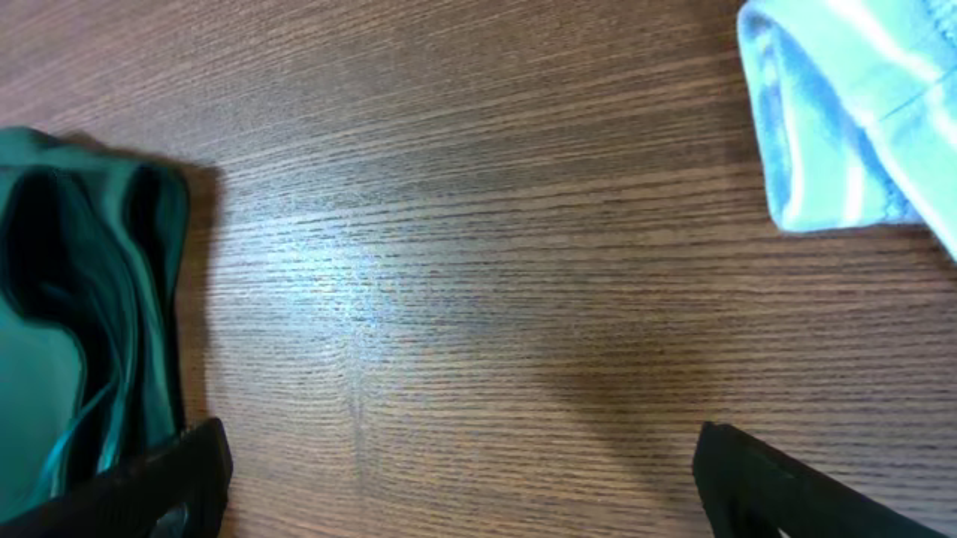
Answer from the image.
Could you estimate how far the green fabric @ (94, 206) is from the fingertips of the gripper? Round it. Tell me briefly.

Roughly 17 cm.

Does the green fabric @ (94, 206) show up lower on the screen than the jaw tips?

No.

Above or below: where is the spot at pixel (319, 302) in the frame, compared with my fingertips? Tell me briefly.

The spot at pixel (319, 302) appears above the fingertips in the frame.

